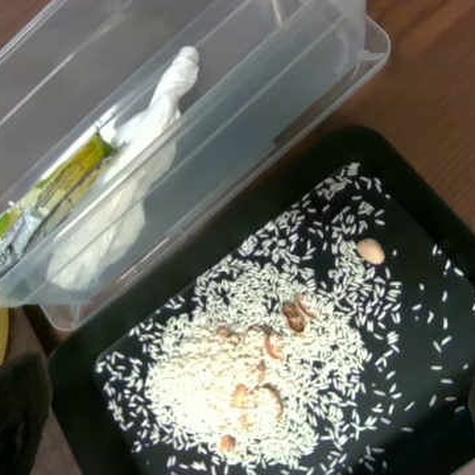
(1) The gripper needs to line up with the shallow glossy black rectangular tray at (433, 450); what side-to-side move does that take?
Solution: 10.2 centimetres right
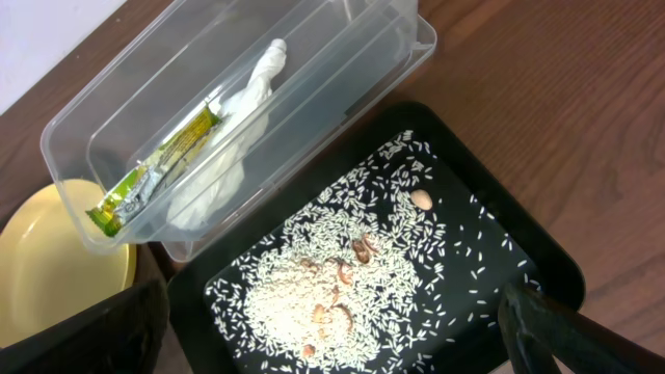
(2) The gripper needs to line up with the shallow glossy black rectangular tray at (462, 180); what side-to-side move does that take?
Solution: 10.7 centimetres right
